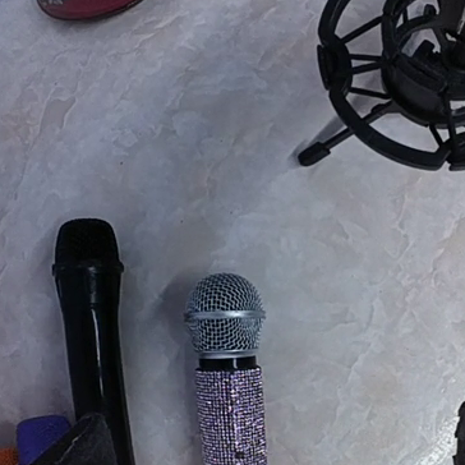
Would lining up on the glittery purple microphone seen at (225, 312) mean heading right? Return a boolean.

false

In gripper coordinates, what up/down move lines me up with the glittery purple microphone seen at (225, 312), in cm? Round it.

7 cm down

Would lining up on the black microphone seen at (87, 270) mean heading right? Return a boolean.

false

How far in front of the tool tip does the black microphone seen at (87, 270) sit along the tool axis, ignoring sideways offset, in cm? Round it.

16 cm

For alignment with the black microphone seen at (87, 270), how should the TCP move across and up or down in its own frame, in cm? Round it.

12 cm left, then 6 cm down

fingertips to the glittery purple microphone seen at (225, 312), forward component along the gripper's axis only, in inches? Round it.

6 in

